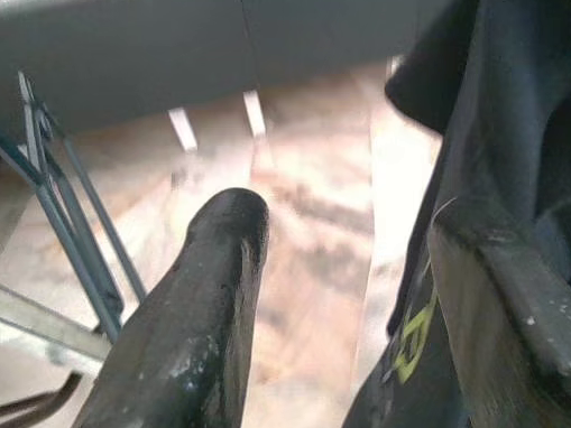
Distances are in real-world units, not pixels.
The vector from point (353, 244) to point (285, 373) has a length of 0.314 meters.
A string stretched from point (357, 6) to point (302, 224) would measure 0.493 meters.
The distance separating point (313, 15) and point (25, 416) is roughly 0.860 meters.
